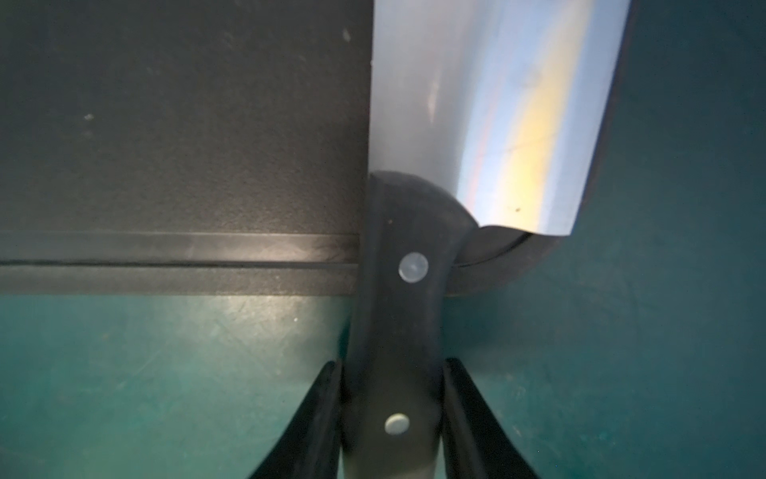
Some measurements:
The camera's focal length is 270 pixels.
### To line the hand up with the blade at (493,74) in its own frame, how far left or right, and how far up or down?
0.9 inches to the right, 3.6 inches up

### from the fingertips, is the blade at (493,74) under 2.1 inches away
no

